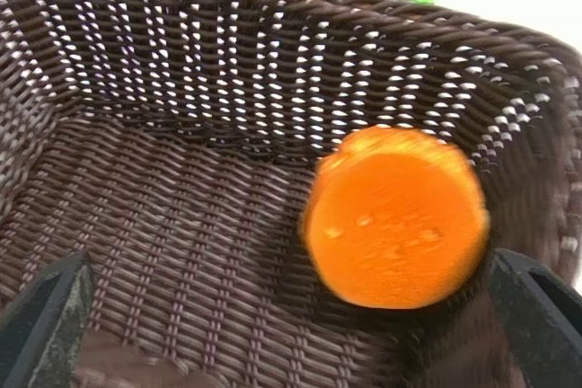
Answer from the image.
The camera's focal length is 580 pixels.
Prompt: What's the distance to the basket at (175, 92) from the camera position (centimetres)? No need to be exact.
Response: 32cm

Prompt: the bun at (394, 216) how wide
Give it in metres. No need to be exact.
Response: 0.08m

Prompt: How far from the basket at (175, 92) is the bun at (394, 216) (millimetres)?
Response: 144mm

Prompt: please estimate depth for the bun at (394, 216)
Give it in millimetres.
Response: 247mm

